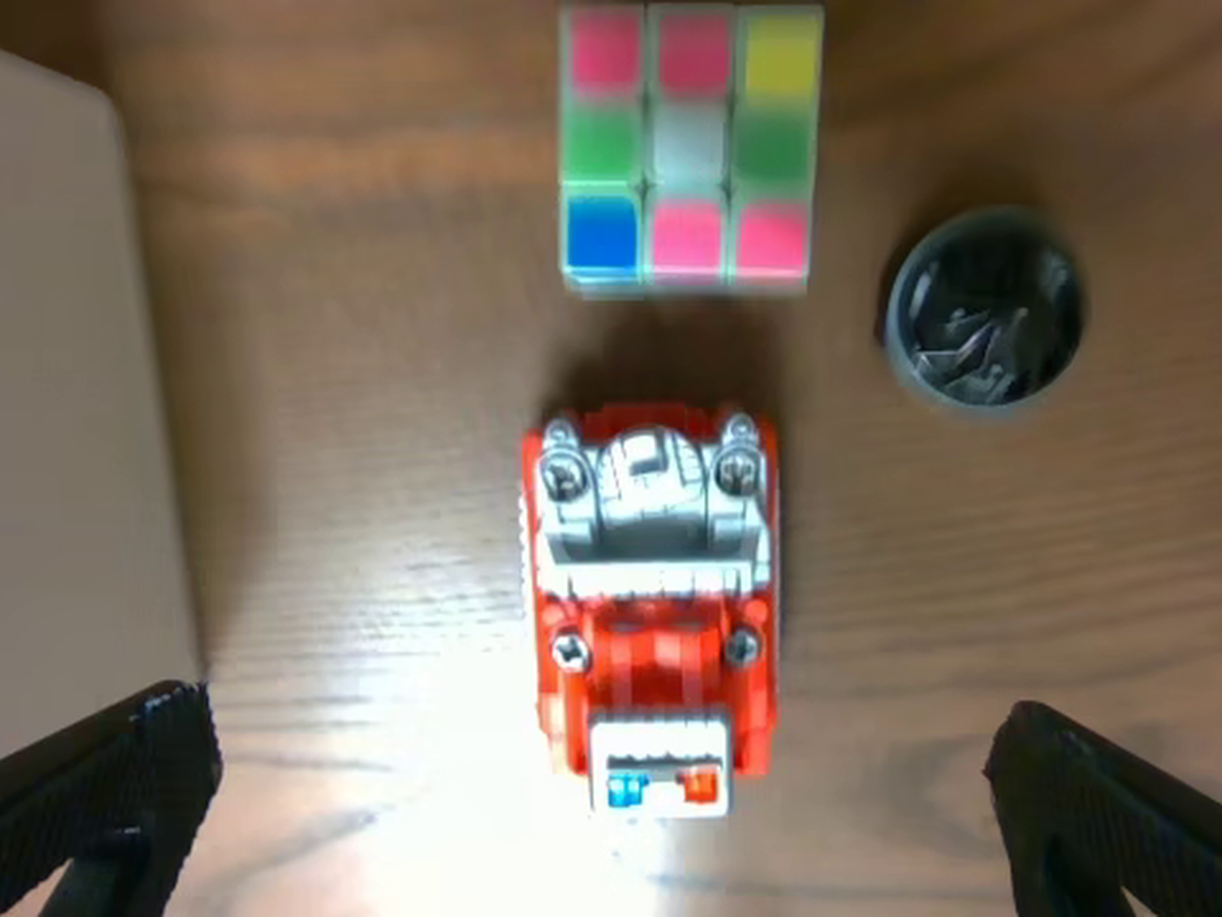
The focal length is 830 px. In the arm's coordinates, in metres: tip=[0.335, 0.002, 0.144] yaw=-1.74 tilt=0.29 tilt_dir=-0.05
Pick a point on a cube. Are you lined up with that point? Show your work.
Cube: at (686, 123)
Spot straight below the gripper: (612, 556)
Error right in the image: about 0.016 m
Error up in the image: about 0.093 m
Image right, in the arm's axes = (cos(yaw), sin(yaw)) = (cos(-1.74), sin(-1.74)) = (-0.168, -0.986)
Image up, in the arm's axes = (-sin(yaw), cos(yaw)) = (0.986, -0.168)
Move = error right * image right + error up * image up = 0.016 * (-0.168, -0.986) + 0.093 * (0.986, -0.168) = (0.089, -0.031) m
Target = tip + move = (0.335, 0.002) + (0.089, -0.031) = (0.424, -0.029) m
Distance to move = sqrt(0.089^2 + (-0.031)^2) = 0.094 m
Lined up (within 0.02 m)? 0.094 >= 0.02, so no
